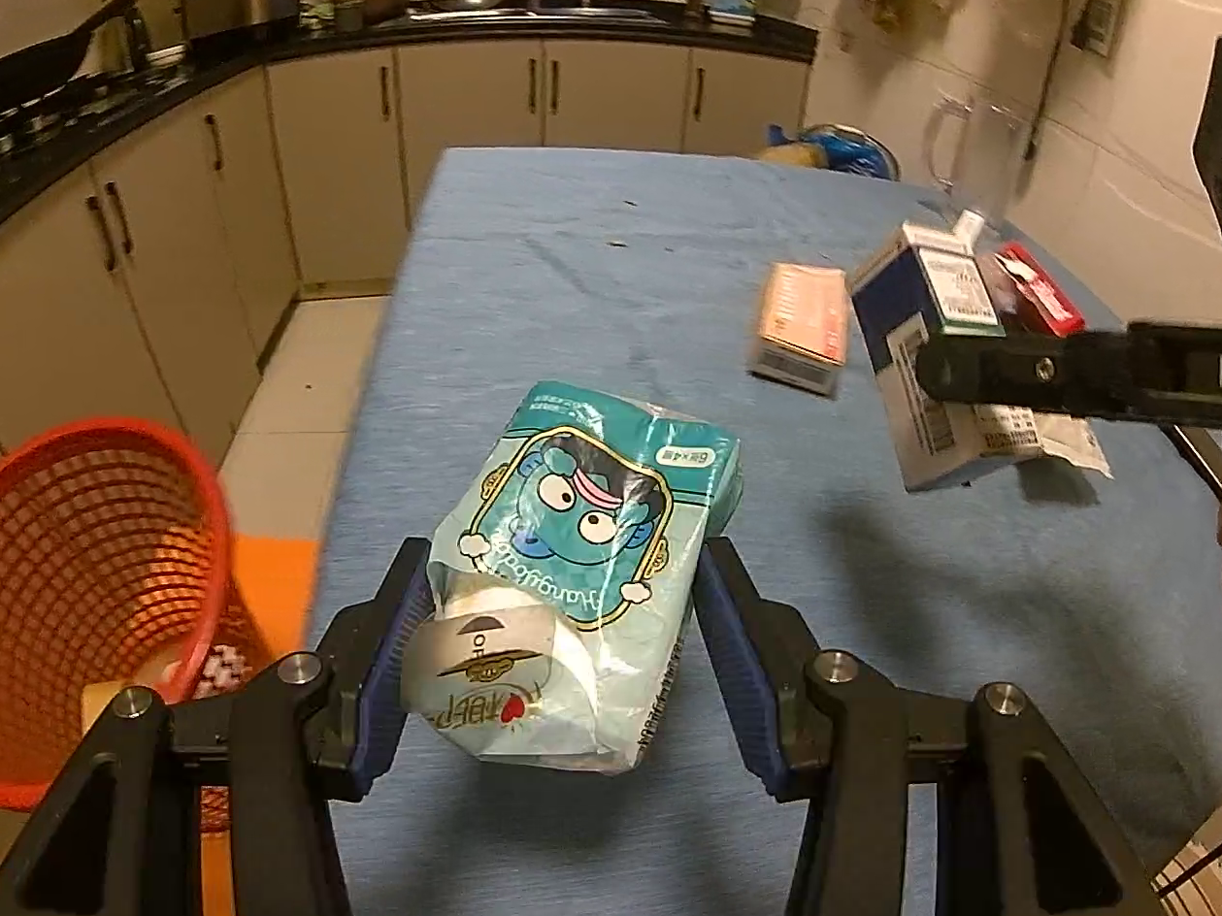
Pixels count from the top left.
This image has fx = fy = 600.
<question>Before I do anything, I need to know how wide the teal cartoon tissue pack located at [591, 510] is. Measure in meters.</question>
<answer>It's about 0.053 meters across.</answer>
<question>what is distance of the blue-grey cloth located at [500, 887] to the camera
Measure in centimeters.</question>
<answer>I'd estimate 12.4 centimeters.</answer>
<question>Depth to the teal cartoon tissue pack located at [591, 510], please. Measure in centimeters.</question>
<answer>It's 12.3 centimeters away.</answer>
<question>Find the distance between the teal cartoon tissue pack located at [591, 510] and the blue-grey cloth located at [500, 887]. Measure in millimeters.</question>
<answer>Around 115 millimeters.</answer>
